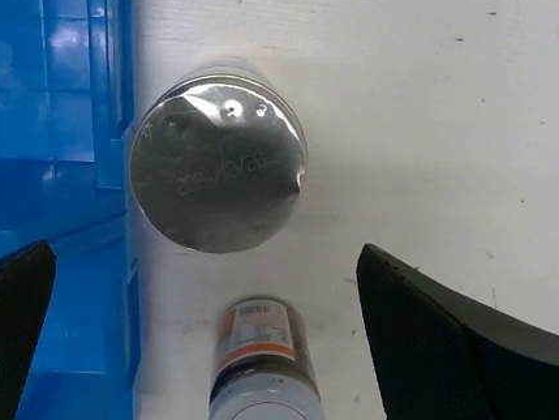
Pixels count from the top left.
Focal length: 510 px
Query: depth of pixel (237, 198)
(1) 16.2cm
(2) 8.9cm
Result: 1
Query: depth of pixel (409, 376)
(1) 23.9cm
(2) 5.2cm
(3) 11.2cm
(4) 51.0cm
Result: 3
Query: depth of pixel (558, 211)
(1) 19.0cm
(2) 33.9cm
Result: 2
Query: depth of pixel (456, 324)
(1) 1.1cm
(2) 2.3cm
(3) 4.6cm
(4) 9.1cm
Result: 4
Query: depth of pixel (240, 9)
(1) 17.8cm
(2) 28.3cm
(3) 11.2cm
Result: 2
Query: depth of pixel (300, 330)
(1) 33.0cm
(2) 17.5cm
Result: 1
